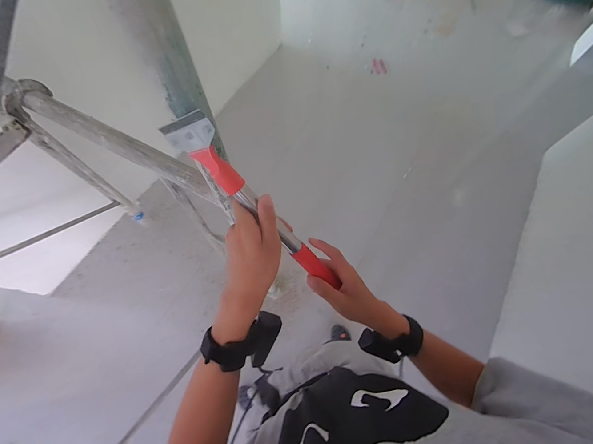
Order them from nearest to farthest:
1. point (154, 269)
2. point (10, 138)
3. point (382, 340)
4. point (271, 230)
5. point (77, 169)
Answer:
point (271, 230) < point (382, 340) < point (10, 138) < point (77, 169) < point (154, 269)

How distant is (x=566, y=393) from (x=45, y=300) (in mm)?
2221

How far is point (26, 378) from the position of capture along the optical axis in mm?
1650

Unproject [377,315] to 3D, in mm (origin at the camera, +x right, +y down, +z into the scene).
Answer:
(122, 142, 416)

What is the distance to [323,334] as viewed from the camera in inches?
62.09

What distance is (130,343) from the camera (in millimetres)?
1959

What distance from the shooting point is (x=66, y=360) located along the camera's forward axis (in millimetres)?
1763

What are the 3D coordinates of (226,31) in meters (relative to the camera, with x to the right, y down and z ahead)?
(-0.575, -1.554, 2.241)

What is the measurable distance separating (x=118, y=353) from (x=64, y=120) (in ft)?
6.39

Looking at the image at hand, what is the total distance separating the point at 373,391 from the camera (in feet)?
1.16

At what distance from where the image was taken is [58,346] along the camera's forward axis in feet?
5.67

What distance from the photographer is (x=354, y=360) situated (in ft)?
1.75

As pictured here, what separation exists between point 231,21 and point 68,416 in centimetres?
303.8

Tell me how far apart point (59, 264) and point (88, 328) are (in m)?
0.50

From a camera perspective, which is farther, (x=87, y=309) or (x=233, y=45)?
(x=233, y=45)

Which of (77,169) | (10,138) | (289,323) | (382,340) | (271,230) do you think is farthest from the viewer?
(289,323)

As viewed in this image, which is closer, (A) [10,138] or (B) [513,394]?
(B) [513,394]

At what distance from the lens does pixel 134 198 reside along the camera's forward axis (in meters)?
1.81

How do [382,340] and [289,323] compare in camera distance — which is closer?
[382,340]

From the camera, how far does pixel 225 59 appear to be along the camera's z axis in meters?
2.44

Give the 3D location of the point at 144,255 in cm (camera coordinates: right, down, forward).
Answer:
(-98.8, 21.6, 178.8)

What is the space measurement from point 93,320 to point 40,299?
320 mm

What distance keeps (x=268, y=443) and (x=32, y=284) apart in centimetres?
180.5
